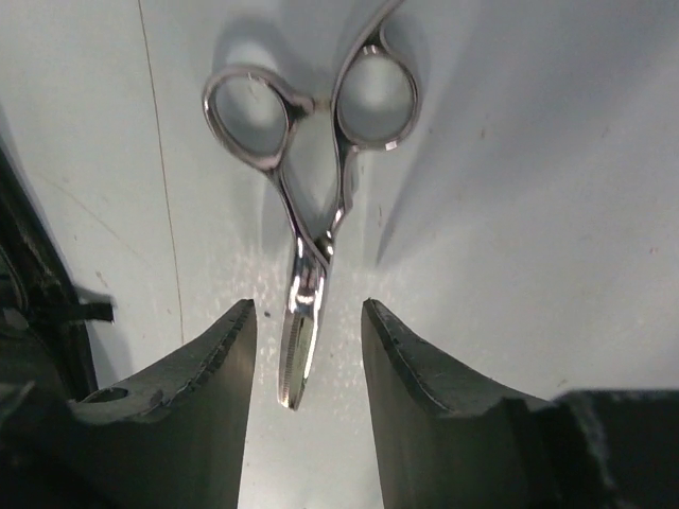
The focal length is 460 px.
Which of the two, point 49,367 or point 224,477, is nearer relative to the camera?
point 224,477

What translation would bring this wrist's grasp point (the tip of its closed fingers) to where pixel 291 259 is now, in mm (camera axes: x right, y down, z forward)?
(-6, -16, 5)

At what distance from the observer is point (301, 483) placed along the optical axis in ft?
0.822

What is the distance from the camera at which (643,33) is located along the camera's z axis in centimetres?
10.8

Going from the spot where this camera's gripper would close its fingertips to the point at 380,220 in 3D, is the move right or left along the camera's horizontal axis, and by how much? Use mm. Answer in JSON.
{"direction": "right", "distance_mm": 23}

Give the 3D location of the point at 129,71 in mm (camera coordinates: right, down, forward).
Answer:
(-56, -49, 118)

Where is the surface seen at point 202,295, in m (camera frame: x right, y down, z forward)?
(-0.051, 0.015, 0.167)

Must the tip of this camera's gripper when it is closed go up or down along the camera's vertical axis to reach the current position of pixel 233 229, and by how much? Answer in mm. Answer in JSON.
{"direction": "up", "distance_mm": 26}

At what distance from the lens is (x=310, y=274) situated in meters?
0.156

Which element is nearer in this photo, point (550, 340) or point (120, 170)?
point (120, 170)

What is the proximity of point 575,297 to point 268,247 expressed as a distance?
0.104 m

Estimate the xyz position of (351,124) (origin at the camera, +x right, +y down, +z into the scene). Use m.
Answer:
(0.003, -0.035, 0.125)

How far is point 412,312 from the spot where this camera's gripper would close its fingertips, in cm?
4.0

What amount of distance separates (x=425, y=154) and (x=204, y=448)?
3.70 inches

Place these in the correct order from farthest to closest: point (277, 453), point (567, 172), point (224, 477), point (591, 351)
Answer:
point (277, 453) > point (591, 351) > point (567, 172) > point (224, 477)

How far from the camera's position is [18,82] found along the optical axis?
12.1cm

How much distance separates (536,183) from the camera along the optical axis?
0.133 m

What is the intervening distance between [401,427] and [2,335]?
0.170 m

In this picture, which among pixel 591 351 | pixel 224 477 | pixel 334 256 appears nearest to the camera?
pixel 224 477

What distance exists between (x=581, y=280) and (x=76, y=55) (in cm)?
16.4

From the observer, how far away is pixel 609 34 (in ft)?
0.356

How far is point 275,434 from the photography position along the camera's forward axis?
8.73 inches

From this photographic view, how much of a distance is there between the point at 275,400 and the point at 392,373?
5.00 inches

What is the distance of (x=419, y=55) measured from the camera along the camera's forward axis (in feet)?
0.371

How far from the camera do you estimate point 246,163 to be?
0.133 meters

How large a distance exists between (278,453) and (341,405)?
0.055 m

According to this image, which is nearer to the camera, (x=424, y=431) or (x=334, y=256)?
(x=424, y=431)
